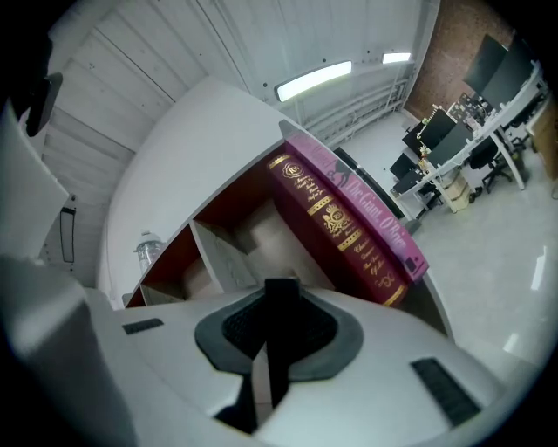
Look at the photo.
closer to camera: the spot at column 353, row 118 or the spot at column 330, row 156?
Options: the spot at column 353, row 118 | the spot at column 330, row 156
the spot at column 330, row 156

Estimate the distance between the camera and the pink book near column 374, row 209.
Options: 0.25 m | 0.12 m
0.12 m

What's the depth of the spot at column 388, row 257 in this frame?
Options: 0.06 m | 0.03 m | 0.21 m | 0.11 m
0.11 m

Report the depth value at the maroon book near column 336, row 228.
Options: 0.20 m | 0.13 m
0.13 m

What's the camera depth reading for the spot at column 193, row 230?
Options: 0.22 m | 0.11 m
0.22 m

The spot at column 249, row 138 — depth?
Options: 2.28 m | 0.71 m | 1.28 m | 0.40 m
0.40 m

Tell me which of the spot at column 215, row 171 and the spot at column 382, row 128 sits nearer to the lens.
Options: the spot at column 382, row 128 | the spot at column 215, row 171
the spot at column 215, row 171

